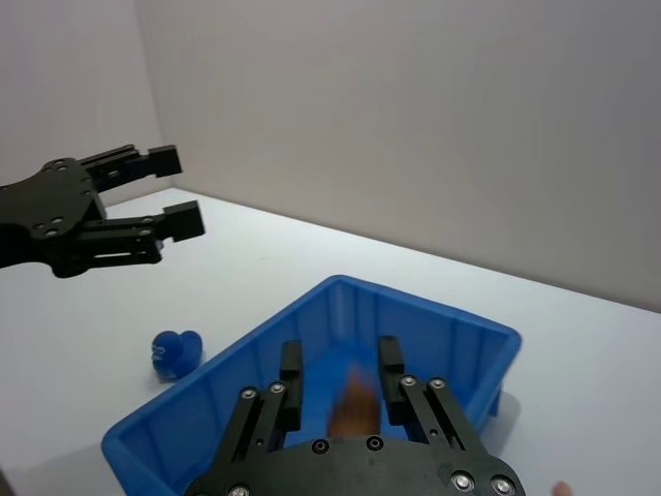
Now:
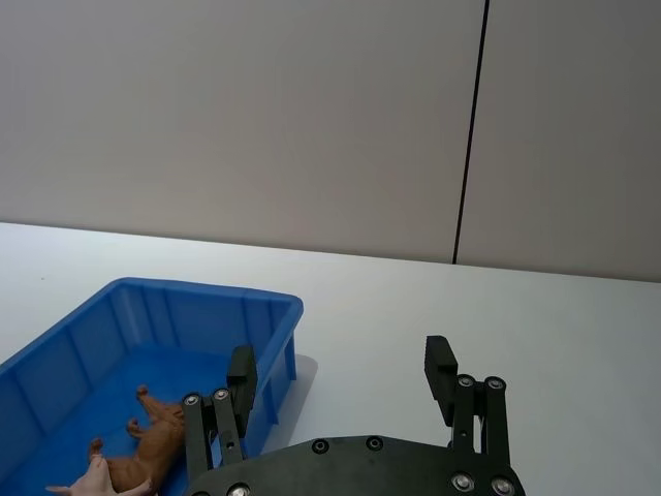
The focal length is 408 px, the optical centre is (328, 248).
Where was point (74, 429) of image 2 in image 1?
hidden
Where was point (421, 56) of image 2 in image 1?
out of view
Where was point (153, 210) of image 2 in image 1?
[359, 211]
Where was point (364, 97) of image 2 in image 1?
[619, 113]
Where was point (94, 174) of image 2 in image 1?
[314, 172]
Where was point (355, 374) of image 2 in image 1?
[568, 431]
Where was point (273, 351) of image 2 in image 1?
[490, 384]
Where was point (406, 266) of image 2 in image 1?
[638, 315]
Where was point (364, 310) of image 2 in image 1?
[579, 357]
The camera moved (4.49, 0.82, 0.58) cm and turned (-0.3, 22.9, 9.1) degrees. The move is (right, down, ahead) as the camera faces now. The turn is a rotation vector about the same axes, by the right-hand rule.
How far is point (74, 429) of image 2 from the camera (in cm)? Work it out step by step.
In image 1: hidden, so can't triangulate
Depth ≈ 30.4 cm
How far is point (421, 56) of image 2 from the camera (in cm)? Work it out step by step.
In image 1: out of view, so can't triangulate
Depth ≈ 42.7 cm
